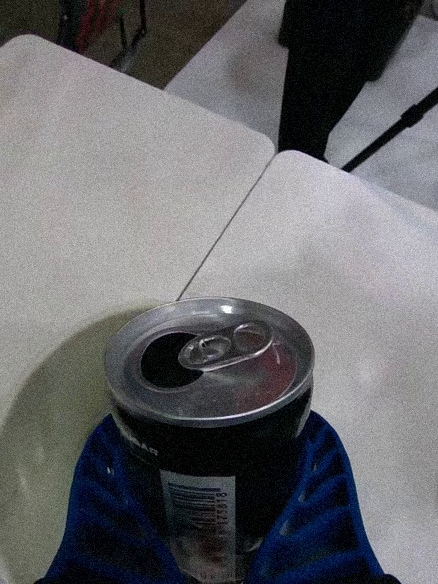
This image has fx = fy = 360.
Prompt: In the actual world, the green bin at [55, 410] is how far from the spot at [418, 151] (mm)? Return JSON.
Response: {"answer_mm": 1982}

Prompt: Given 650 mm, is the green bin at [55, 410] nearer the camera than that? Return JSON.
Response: {"answer": true}

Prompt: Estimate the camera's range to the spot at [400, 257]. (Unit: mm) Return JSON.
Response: {"answer_mm": 555}

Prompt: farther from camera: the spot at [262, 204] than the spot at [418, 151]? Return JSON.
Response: {"answer": false}

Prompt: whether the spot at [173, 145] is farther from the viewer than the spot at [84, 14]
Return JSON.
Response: {"answer": false}

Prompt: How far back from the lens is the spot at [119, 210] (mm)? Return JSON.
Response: {"answer_mm": 572}

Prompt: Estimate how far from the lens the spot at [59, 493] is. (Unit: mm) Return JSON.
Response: {"answer_mm": 284}

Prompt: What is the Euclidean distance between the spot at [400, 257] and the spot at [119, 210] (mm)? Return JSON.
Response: {"answer_mm": 448}

